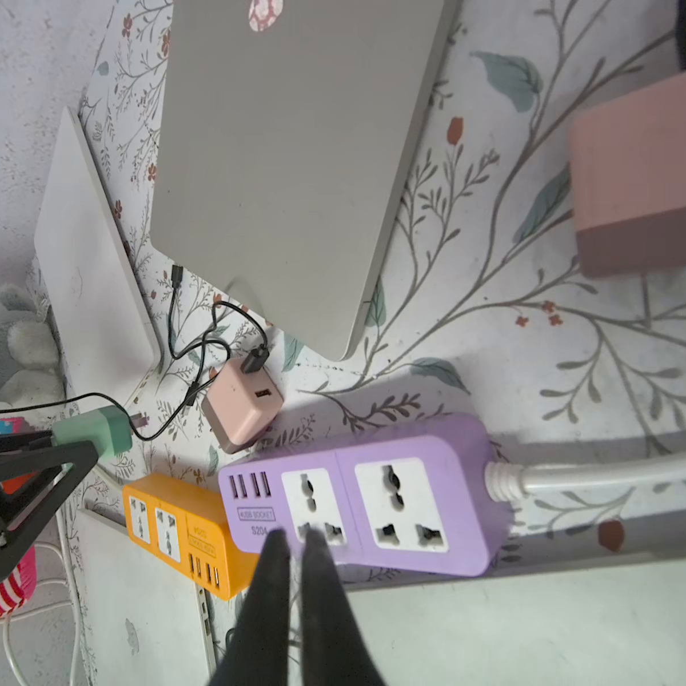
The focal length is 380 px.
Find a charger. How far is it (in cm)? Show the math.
Location: (110, 433)
Endpoints: (86, 412), (99, 461)
Apparent size = √((99 − 86)² + (461 − 412)²) = 51 px
Real size ≈ 3.4 cm
Distance from the camera = focal length × real size / apparent size = 380 × 3.4 / 51 = 25.3 cm
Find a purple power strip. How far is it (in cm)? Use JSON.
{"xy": [363, 492], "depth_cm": 16.8}
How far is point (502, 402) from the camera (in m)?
0.15
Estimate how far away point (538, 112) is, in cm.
13.9
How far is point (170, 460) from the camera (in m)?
0.35
